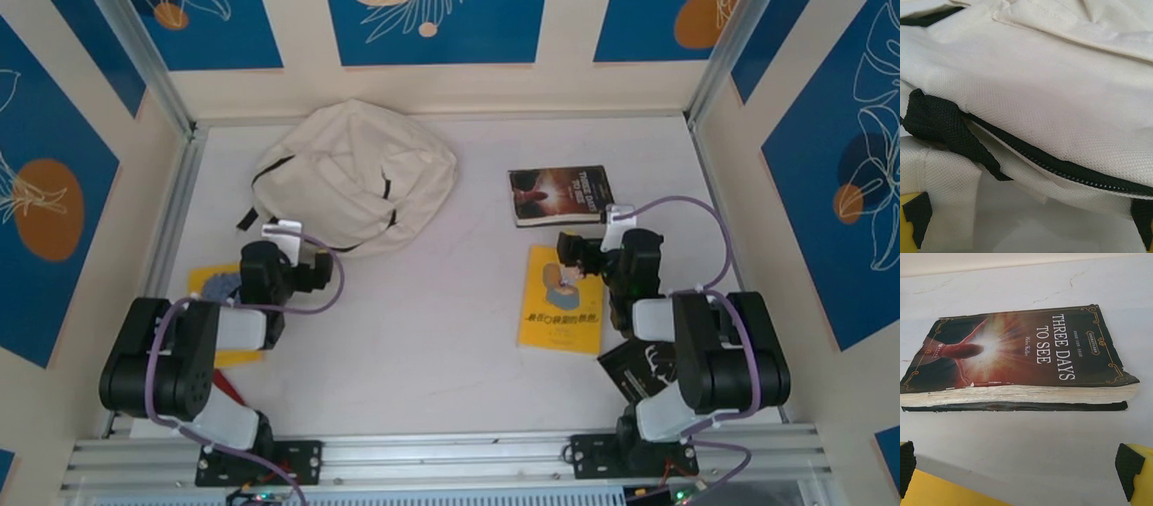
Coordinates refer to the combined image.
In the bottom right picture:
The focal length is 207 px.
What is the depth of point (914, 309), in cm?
32.7
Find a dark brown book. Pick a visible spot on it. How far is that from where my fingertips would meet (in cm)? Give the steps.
Where the fingertips would meet: at (1015, 453), depth: about 9.4 cm
Dark brown book: at (1018, 358), depth: about 20.6 cm
Ahead = object depth - fingertip depth = 20.6 - 9.4 = 11.2 cm
Right of the fingertips: about 0.6 cm
Down from the fingertips: about -5.4 cm
Straight-line distance = sqrt(ahead^2 + right^2 + down^2) = sqrt(11.2^2 + 0.6^2 + (-5.4)^2) = 12.4 cm
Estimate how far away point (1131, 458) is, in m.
0.083
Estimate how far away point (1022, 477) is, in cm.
15.0
